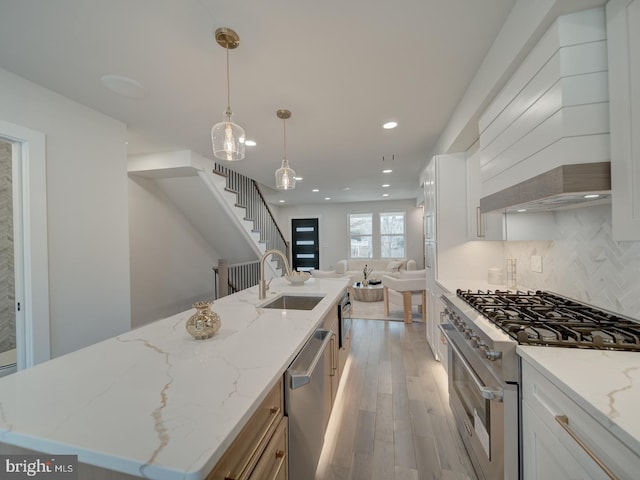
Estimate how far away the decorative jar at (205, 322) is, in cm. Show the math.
Endpoints: (203, 301), (203, 339)
Actual size ≈ 17.6 cm
Size in pixels = 339 − 301 = 38 px
Focal length ≈ 260 px
Distance = focal length × actual size ÷ size in pixels = 260 × 17.6 ÷ 38 = 120.4 cm
